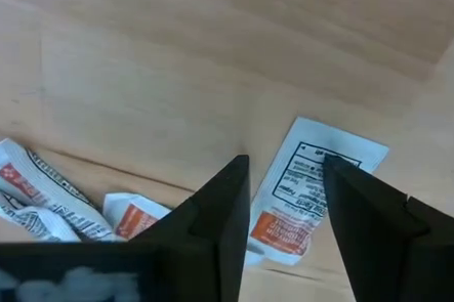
how do i move the hand so it points straight at the white printed packet @ (x=289, y=204), left/right and up/down
(Unit: centimeters) left: 0.1; down: 1.6
vertical offset, wrist-cam image, gripper line to the orange label @ (x=278, y=233)
(Unit: centimeters) down: 3.2
Compute the lateral displacement of the orange label @ (x=278, y=233) from the center of the fingertips. (Unit: centimeters) left: 0.5
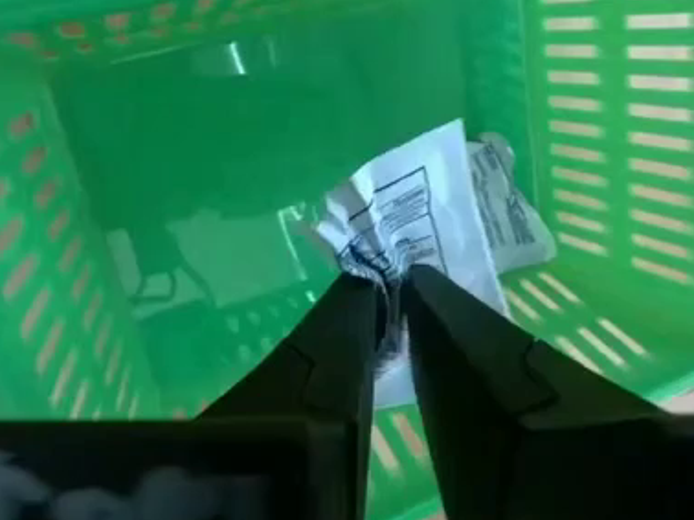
how do i move the hand so it points straight at the green tray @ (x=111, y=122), left/right and up/down
(Unit: centimeters) left: 6.4; up: 2.4
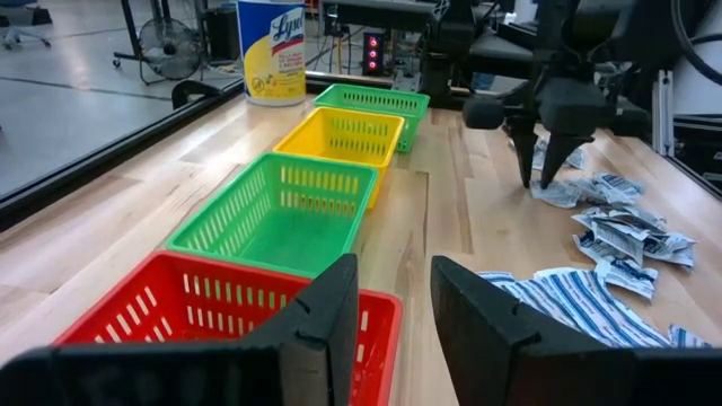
how do i move the hand so it points straight at the red basket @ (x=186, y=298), left/right and up/down
(Unit: centimeters) left: 12.5; down: 8.0
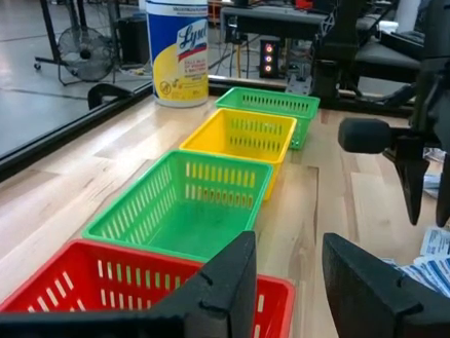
how do i move the hand so it points straight at the red basket @ (x=98, y=276), left/right and up/down
(Unit: centimeters) left: 12.6; down: 8.4
